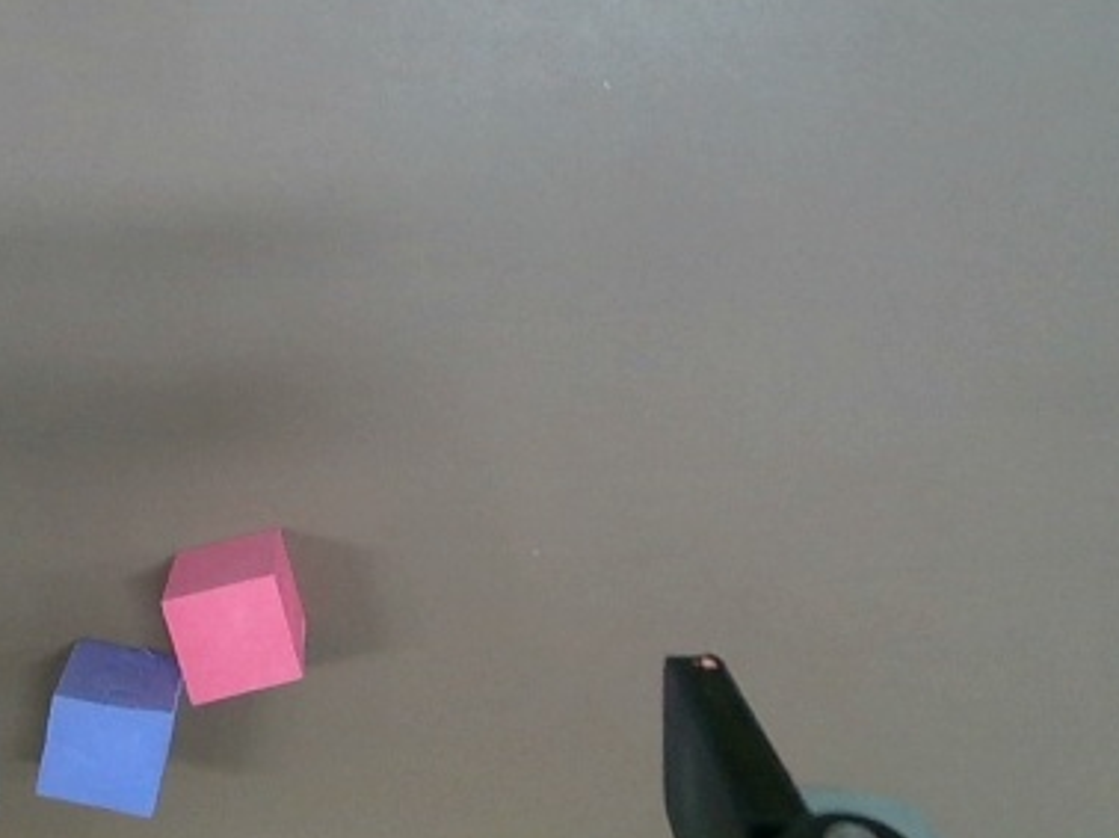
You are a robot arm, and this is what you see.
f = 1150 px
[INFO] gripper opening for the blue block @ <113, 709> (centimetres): 6.2
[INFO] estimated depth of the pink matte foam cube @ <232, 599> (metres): 0.574
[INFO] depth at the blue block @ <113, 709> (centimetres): 58.5
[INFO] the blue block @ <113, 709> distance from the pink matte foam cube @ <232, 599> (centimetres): 8.7
